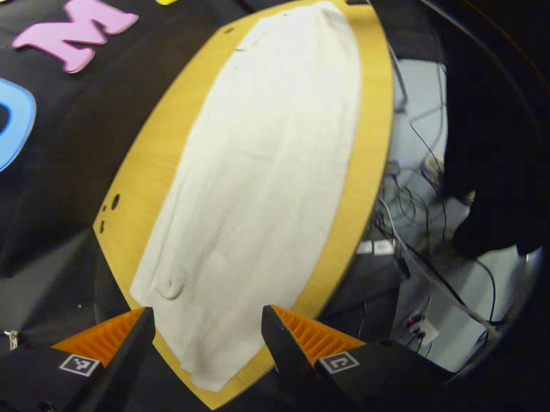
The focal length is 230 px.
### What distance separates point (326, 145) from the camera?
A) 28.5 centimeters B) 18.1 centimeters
A)

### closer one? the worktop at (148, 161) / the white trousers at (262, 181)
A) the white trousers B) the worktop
A)

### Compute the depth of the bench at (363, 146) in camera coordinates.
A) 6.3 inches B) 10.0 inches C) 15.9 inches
B)

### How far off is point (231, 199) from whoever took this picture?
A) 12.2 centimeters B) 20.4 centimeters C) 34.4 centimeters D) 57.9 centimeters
C)

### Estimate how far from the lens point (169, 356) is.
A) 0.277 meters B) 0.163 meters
A)

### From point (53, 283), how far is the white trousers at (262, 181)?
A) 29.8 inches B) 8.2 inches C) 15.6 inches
A)

